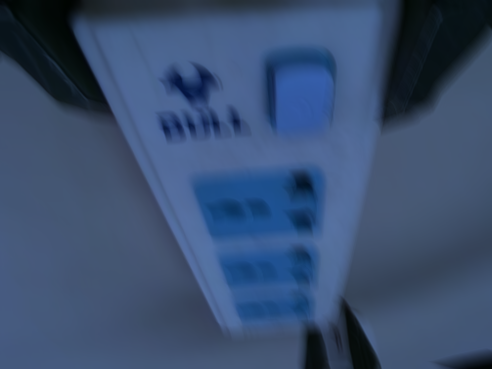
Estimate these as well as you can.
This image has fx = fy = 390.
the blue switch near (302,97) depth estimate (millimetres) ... 69
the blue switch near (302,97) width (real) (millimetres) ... 10
